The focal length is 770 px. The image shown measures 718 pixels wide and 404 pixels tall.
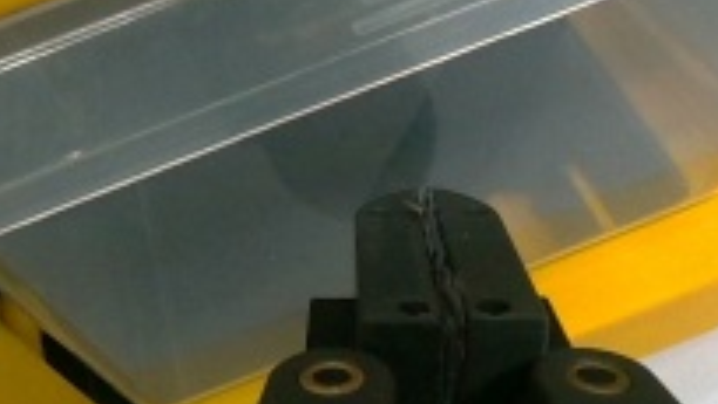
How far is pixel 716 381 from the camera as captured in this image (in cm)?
13.9

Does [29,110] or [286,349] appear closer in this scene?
[29,110]

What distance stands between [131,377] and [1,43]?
66 millimetres

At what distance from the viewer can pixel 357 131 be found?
9.5cm

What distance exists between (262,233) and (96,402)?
0.133 ft

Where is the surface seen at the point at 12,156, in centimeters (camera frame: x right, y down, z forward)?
(-3.2, -0.4, 7.0)

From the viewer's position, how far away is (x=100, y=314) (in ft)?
0.337

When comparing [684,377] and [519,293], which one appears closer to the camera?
[519,293]

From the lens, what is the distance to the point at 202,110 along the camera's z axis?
7.2 cm

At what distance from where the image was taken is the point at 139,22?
0.065 m

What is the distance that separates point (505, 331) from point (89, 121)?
45mm

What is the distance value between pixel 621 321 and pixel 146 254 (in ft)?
0.256

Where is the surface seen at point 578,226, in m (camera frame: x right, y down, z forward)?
(0.036, 0.004, 0.126)

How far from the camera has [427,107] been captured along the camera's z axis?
0.313 feet

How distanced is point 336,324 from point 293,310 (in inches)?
0.55

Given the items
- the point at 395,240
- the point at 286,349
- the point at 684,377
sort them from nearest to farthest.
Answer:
the point at 395,240
the point at 286,349
the point at 684,377

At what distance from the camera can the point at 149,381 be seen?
0.385 ft

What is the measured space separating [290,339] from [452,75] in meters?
0.043

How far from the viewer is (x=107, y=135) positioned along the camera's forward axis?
7.1 cm

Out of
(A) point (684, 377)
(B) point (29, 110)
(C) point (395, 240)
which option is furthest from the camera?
(A) point (684, 377)

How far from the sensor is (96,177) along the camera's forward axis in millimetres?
73

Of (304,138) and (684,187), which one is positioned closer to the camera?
(304,138)

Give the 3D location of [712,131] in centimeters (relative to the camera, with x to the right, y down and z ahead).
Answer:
(5.5, -1.1, 11.9)
